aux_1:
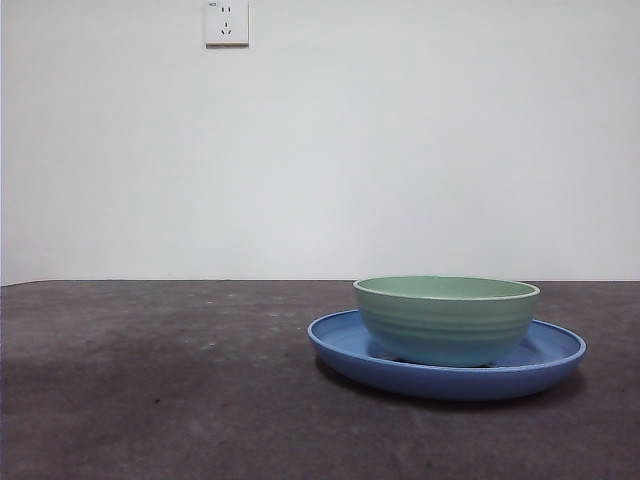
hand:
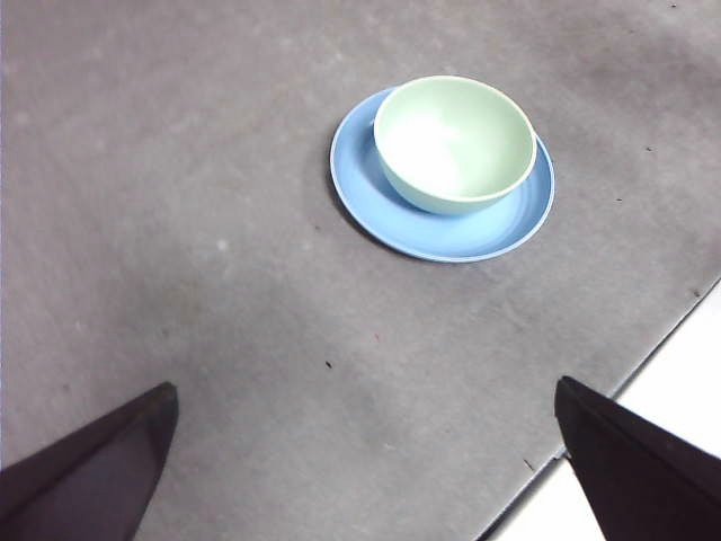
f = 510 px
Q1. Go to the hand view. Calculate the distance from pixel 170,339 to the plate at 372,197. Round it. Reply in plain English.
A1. 8 inches or so.

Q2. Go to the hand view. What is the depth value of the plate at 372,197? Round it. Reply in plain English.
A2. Somewhere near 18 inches.

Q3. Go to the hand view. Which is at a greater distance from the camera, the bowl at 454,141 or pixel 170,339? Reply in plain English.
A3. The bowl at 454,141, I'd say.

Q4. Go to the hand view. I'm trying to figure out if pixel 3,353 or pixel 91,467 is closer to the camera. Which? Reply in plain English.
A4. It's pixel 91,467.

